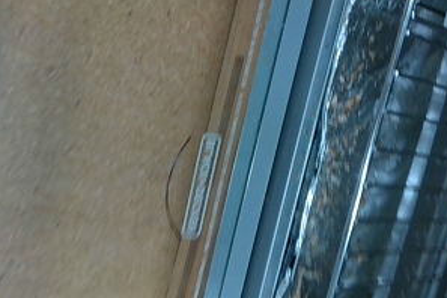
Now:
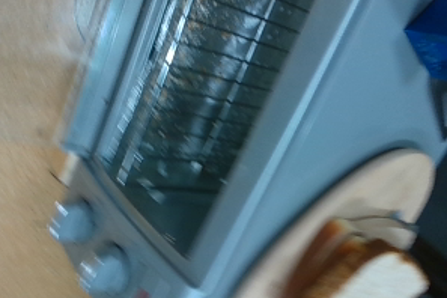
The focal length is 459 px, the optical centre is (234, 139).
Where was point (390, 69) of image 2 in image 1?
out of view
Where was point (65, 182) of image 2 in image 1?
out of view
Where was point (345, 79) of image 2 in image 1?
out of view
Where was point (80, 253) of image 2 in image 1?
out of view
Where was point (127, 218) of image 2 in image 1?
out of view
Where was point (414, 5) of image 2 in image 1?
out of view
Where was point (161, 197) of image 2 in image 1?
out of view
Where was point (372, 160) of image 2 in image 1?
out of view
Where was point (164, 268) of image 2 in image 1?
out of view
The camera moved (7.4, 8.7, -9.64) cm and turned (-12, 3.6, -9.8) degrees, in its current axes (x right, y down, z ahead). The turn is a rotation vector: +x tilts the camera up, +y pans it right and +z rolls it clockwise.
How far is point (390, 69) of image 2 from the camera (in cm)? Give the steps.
Same point in image 1: out of view, so can't triangulate
Estimated depth ≈ 28.8 cm
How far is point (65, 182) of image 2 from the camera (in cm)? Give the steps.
Same point in image 1: out of view, so can't triangulate
Estimated depth ≈ 42.3 cm
